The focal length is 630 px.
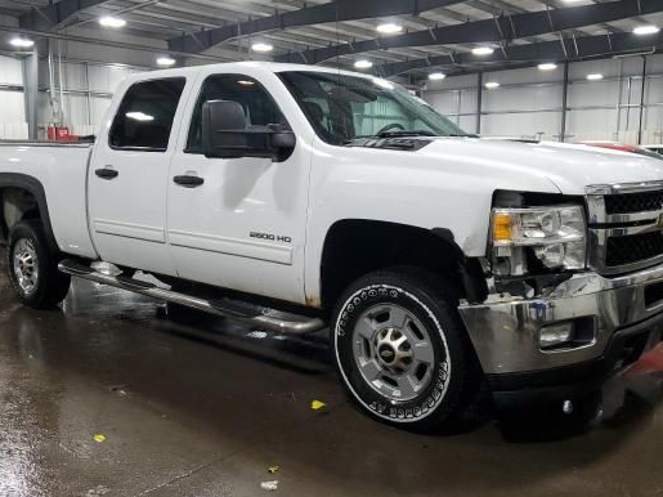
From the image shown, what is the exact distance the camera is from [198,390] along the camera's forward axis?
3.83 meters

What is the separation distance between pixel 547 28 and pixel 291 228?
49.4 feet

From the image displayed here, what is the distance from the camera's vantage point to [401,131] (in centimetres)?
388

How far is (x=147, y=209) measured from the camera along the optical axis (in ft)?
14.0

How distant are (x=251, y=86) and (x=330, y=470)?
2.33 meters

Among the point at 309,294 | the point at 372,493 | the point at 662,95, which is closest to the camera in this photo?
the point at 372,493

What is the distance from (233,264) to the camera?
3.81m

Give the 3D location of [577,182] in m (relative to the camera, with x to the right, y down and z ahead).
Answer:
(1.09, -0.29, 2.80)

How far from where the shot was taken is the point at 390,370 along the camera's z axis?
325cm

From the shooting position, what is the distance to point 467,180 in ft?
9.32

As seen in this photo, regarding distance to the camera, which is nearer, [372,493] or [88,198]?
[372,493]

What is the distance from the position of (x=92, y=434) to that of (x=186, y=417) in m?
0.48

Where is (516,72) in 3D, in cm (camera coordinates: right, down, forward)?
(764, -724, 2595)

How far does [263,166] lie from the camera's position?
3.62m

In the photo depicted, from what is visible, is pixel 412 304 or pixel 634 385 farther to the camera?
pixel 634 385

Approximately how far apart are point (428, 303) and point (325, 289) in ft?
2.21

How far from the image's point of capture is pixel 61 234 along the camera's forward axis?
5.10 metres

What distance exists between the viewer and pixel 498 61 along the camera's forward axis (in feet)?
69.9

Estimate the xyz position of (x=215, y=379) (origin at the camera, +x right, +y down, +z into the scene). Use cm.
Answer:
(-74, 83, 403)

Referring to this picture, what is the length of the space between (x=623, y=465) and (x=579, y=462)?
0.20 metres

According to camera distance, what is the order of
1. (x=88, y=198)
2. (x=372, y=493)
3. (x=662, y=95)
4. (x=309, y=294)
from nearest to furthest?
1. (x=372, y=493)
2. (x=309, y=294)
3. (x=88, y=198)
4. (x=662, y=95)

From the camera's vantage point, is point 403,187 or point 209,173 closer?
point 403,187

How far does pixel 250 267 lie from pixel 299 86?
1.13m
